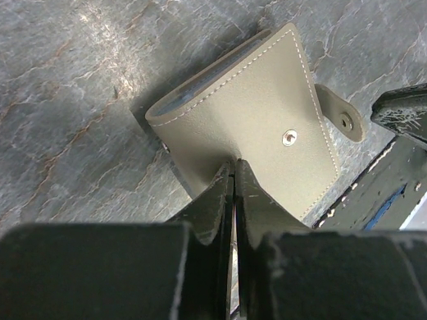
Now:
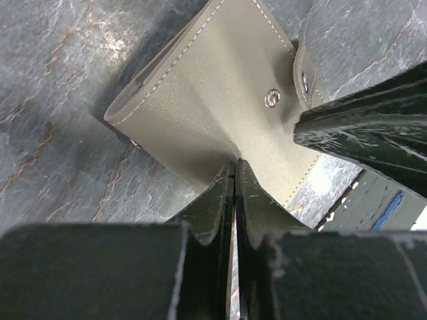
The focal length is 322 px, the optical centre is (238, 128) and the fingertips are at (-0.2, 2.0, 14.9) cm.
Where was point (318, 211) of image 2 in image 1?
[322, 206]
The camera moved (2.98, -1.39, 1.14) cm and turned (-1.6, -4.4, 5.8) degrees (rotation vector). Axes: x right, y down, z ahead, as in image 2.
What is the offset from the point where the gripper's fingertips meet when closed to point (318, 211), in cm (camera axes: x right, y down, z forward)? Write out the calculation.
Match in image 1: (322, 206)
Lens distortion: small
Corrected for the turn = (322, 206) rotated by (1.6, 4.4, -5.8) degrees = (356, 188)
Parallax in x = 356 - 318 = 38 px
Pixels from centre = 356 - 238 = 118 px
Depth = (focal length * move right - pixels from centre * move ahead) / parallax = (322 * 2.98 - 118 * 1.14) / 38 = (959.56 - 134.52) / 38 = 825.04 / 38 = 21.7 cm
Right of the camera = (x - centre x) * depth / focal length = (318 - 238) * 21.7 / 322 = 5.4 cm
Down from the camera = (y - centre y) * depth / focal length = (211 - 128) * 21.7 / 322 = 5.6 cm
From the fingertips = (right, down, depth) - fingertips = (5.4, 5.6, 21.7) - (-0.2, 2.0, 14.9) = (5.6, 3.6, 6.8) cm
Between the fingers? no
